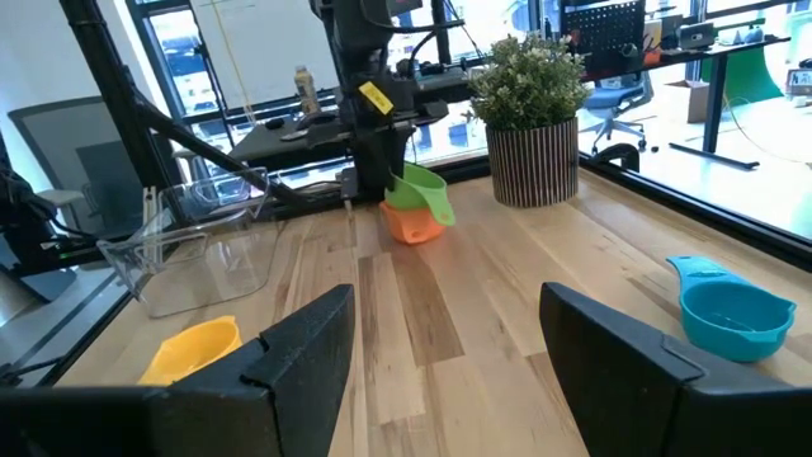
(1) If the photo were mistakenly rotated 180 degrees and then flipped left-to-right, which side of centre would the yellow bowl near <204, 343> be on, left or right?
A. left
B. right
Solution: A.
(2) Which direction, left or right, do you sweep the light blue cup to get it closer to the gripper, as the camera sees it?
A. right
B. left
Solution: B.
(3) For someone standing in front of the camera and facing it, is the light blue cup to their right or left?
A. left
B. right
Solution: A.
